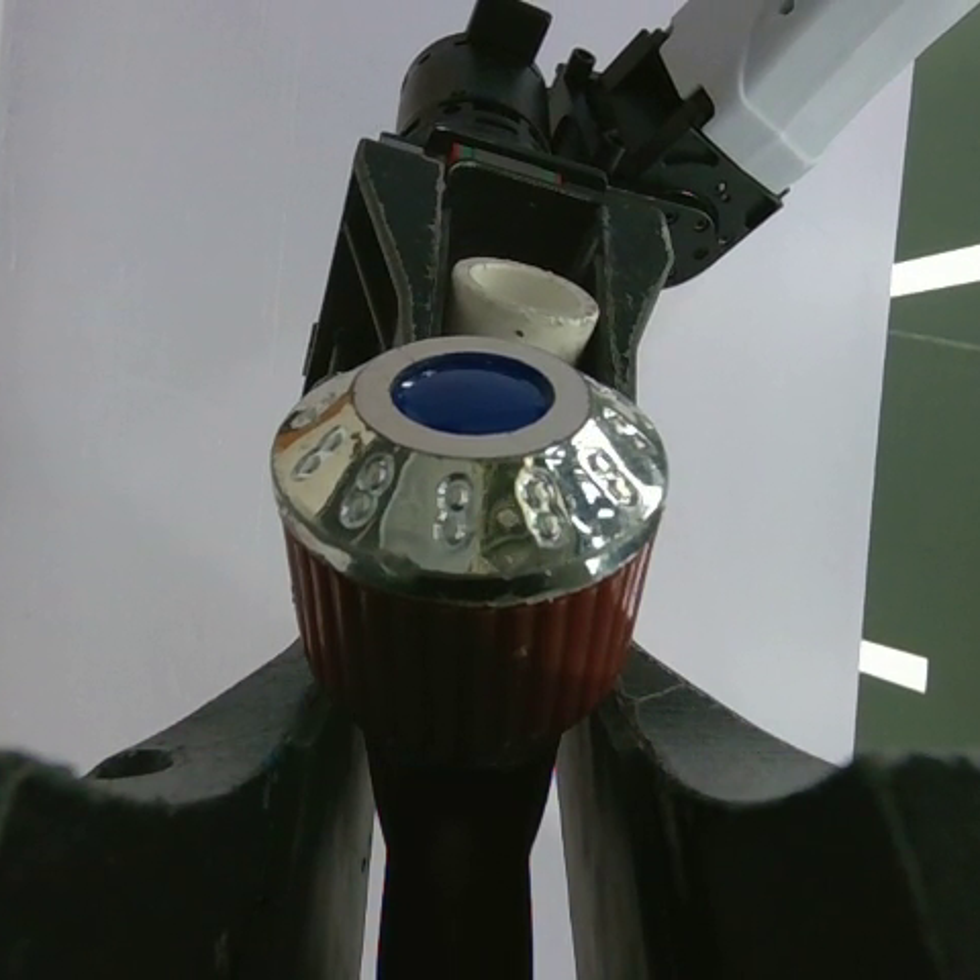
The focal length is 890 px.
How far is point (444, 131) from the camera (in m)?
0.232
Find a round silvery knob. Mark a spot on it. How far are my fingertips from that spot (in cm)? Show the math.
Where the fingertips would meet: pixel (466, 592), depth ≈ 15.0 cm
Round silvery knob: pixel (464, 464), depth ≈ 7.6 cm
Forward = object depth - fingertip depth = 7.6 - 15.0 = -7.4 cm
Right of the fingertips ≈ 0.1 cm
Down from the fingertips ≈ -1.9 cm
Straight-line distance = √(forward² + right² + down²) = √((-7.4)² + 0.1² + (-1.9)²) = 7.6 cm
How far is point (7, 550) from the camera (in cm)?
73.6
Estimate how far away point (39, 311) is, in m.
0.736
